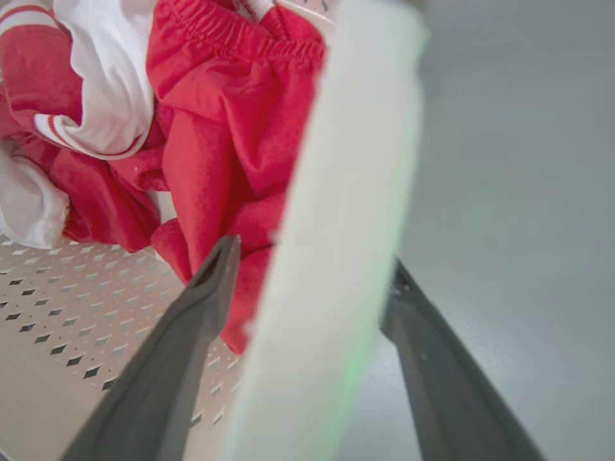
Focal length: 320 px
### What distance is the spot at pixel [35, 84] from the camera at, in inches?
7.1 inches

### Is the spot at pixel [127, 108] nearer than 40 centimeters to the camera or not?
yep

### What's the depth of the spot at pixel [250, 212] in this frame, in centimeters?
17.5 centimeters

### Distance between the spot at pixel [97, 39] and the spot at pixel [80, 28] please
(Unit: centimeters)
1.3 centimeters

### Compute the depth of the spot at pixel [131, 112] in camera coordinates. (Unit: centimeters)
19.3 centimeters

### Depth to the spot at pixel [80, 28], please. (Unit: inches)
7.1 inches

